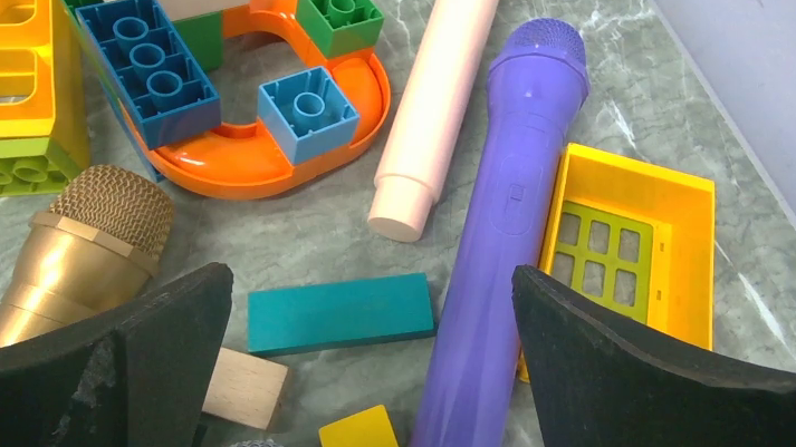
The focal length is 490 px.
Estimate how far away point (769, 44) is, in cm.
27.2
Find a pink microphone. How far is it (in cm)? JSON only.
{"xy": [443, 85], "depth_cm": 23.1}
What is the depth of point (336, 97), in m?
0.210
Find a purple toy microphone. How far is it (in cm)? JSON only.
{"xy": [499, 251], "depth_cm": 19.1}
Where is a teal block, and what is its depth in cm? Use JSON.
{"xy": [338, 313], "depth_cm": 19.6}
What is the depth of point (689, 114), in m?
0.268
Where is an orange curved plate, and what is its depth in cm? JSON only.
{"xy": [371, 93], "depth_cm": 24.5}
